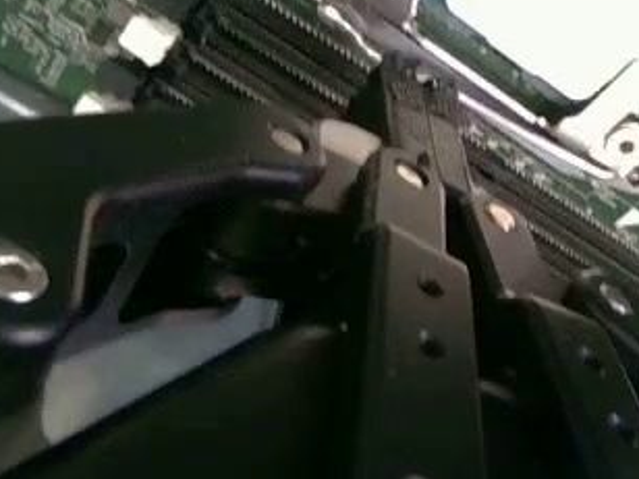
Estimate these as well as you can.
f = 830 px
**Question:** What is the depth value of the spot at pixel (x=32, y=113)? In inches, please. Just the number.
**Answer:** 7

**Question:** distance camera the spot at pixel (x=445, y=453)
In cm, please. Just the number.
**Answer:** 7

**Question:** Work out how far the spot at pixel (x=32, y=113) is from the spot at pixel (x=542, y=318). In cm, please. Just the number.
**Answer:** 12

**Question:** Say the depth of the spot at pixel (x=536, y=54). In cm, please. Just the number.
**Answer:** 16

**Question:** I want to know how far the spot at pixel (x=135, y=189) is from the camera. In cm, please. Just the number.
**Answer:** 9

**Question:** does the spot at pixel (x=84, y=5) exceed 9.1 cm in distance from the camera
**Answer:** Yes

